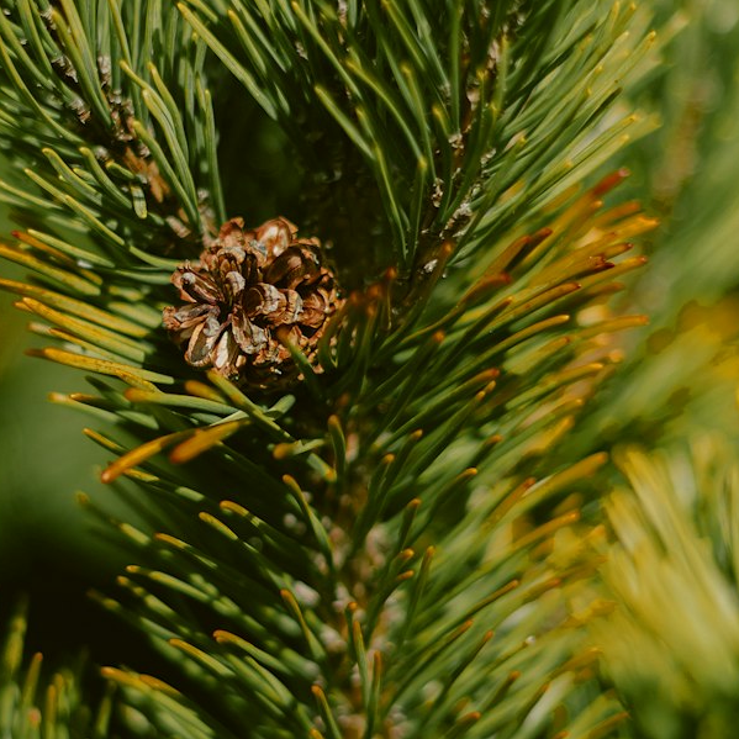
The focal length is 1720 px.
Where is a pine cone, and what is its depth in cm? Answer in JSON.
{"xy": [253, 302], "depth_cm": 33.6}
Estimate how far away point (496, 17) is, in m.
0.301
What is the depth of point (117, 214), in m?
0.356
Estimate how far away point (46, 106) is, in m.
0.345
